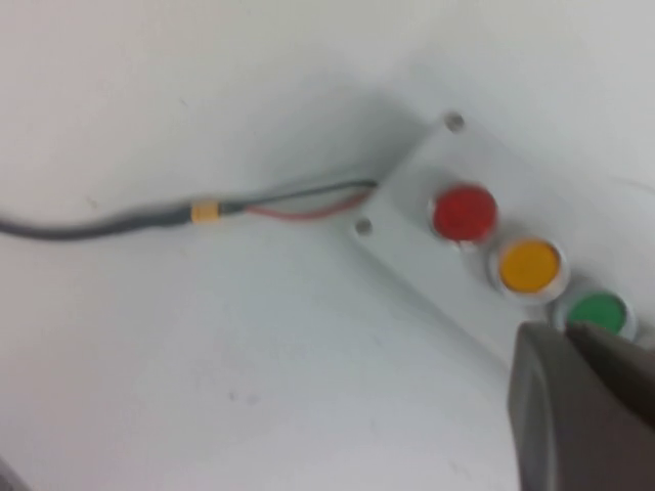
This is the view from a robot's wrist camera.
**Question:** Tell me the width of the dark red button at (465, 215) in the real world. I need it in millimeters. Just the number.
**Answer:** 25

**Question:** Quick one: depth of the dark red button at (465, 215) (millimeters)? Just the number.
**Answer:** 252

